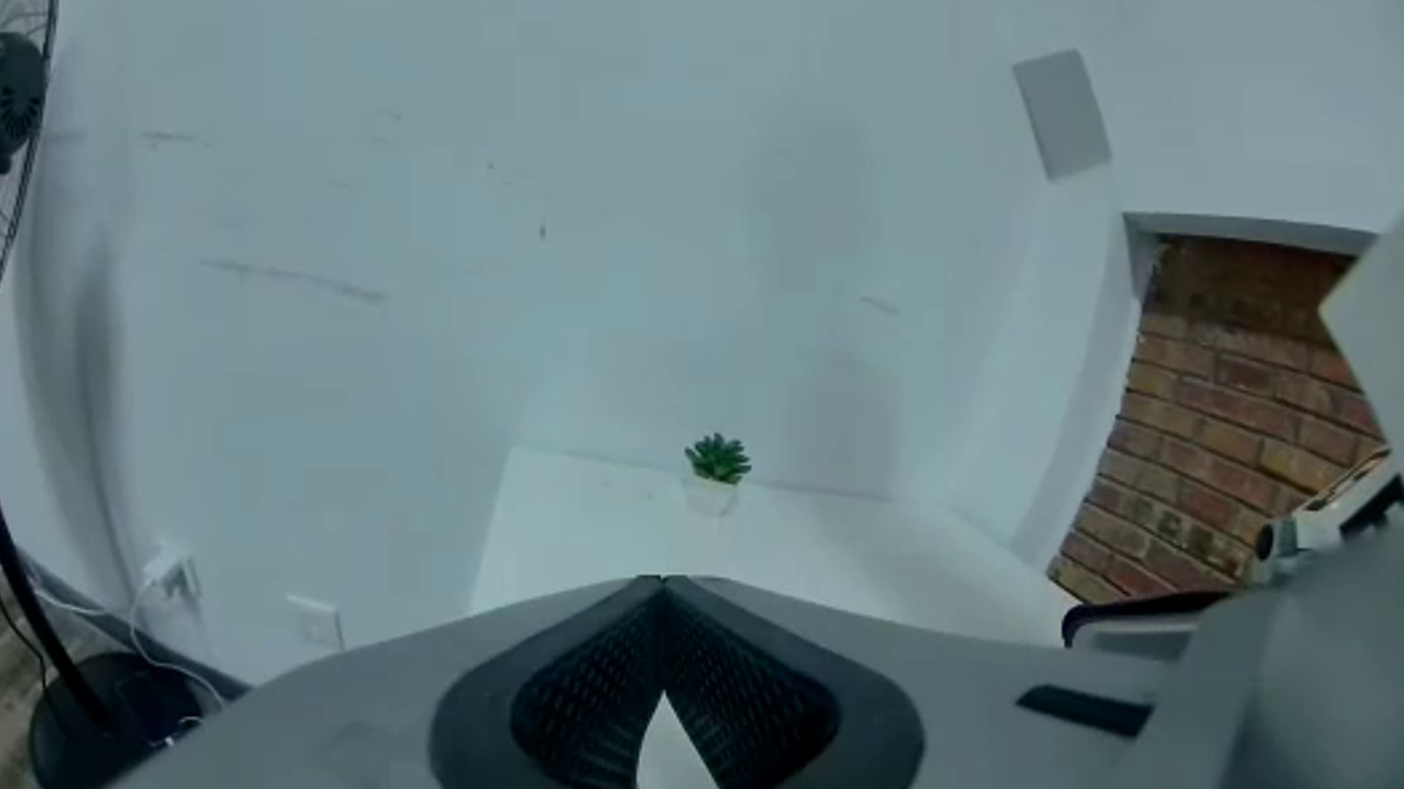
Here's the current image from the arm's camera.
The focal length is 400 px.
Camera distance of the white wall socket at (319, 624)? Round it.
about 0.45 meters
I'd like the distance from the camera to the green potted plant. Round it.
about 0.42 meters
